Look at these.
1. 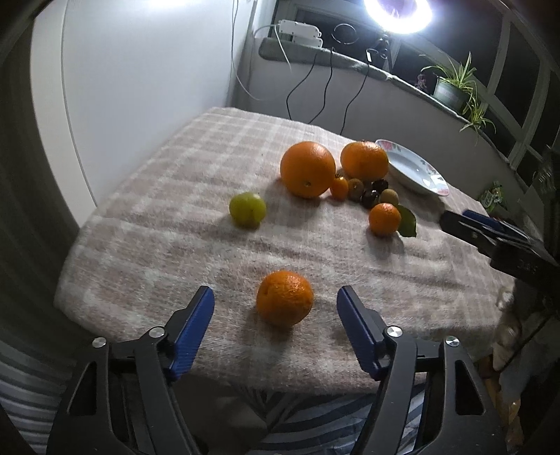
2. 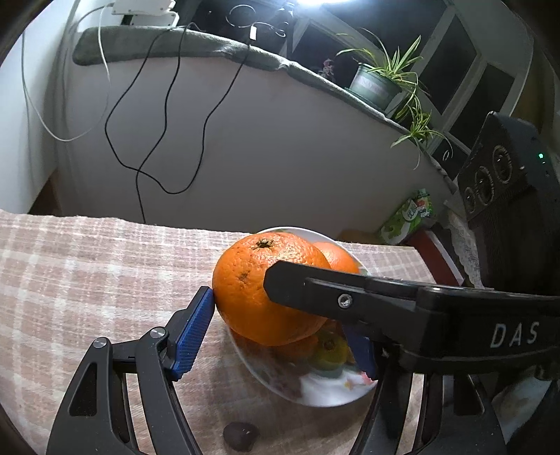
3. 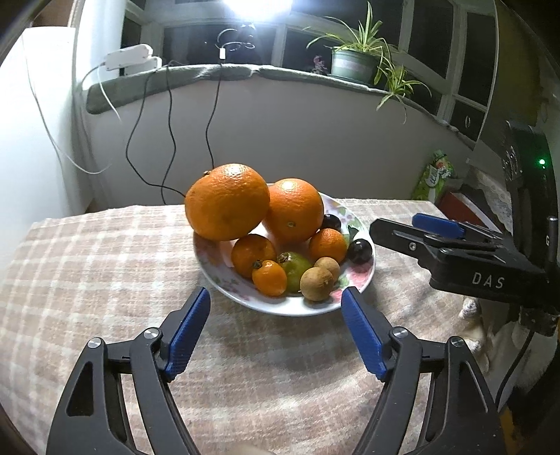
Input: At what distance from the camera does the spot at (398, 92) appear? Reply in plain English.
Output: The camera is separated from the spot at (398, 92) by 0.377 meters.
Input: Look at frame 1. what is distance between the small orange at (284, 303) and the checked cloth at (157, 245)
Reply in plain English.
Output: Straight-line distance, the small orange at (284, 303) to the checked cloth at (157, 245): 0.121 meters.
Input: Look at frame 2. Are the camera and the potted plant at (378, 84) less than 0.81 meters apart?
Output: yes
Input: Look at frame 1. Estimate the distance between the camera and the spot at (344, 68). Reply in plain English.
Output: From where the picture was taken, the spot at (344, 68) is about 0.505 meters away.
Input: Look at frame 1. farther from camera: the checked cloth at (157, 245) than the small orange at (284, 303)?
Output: yes
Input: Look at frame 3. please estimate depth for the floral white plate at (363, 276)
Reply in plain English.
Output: The image puts the floral white plate at (363, 276) at a depth of 0.176 meters.
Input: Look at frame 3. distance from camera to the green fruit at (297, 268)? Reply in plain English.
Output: Relative to the camera, the green fruit at (297, 268) sits at a depth of 0.174 meters.
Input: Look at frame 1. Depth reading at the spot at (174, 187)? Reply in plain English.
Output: Seen from the camera, the spot at (174, 187) lies at a depth of 0.221 meters.
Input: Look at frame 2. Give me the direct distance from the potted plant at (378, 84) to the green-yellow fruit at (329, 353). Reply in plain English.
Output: The green-yellow fruit at (329, 353) lies at a distance from the potted plant at (378, 84) of about 0.631 meters.
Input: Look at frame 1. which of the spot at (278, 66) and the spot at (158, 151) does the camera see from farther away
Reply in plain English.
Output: Of the two, the spot at (278, 66) and the spot at (158, 151), the farther is the spot at (278, 66).
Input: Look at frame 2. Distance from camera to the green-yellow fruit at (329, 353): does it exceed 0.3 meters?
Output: no
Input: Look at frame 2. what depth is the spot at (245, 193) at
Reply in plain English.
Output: Judging by eye, the spot at (245, 193) is 0.555 meters from the camera.
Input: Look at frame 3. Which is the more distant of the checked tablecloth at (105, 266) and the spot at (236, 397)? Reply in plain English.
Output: Ranking the checked tablecloth at (105, 266) and the spot at (236, 397) by depth, the farther comes out as the checked tablecloth at (105, 266).
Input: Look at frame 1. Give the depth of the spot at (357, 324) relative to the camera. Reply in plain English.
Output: The depth of the spot at (357, 324) is 0.084 meters.
